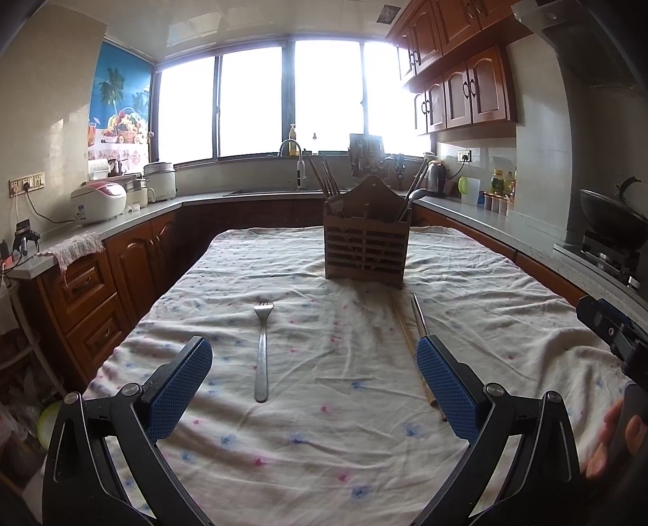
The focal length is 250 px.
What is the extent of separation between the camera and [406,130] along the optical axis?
6.182 ft

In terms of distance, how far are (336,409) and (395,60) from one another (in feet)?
8.04

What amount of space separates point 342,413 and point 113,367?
268mm

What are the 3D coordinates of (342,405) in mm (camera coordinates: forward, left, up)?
(201, -28, -127)

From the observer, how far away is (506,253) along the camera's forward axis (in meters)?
0.60

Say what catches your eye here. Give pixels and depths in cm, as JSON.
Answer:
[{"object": "table", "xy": [506, 283], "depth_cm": 40.7}]

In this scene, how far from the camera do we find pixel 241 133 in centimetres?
195.2

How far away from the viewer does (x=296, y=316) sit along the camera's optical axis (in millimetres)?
341

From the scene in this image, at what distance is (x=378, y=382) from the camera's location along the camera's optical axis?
0.735 ft

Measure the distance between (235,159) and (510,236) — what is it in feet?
6.73

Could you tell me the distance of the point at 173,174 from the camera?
1641 millimetres

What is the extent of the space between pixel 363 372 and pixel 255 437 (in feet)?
0.42

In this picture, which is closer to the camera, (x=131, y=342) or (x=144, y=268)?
(x=131, y=342)

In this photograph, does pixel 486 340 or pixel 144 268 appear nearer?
pixel 486 340

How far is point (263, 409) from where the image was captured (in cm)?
19.6

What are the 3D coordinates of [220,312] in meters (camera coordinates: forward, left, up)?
(0.348, 0.134, -0.069)

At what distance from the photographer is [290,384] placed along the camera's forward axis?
0.23 metres

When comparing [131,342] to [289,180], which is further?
[289,180]
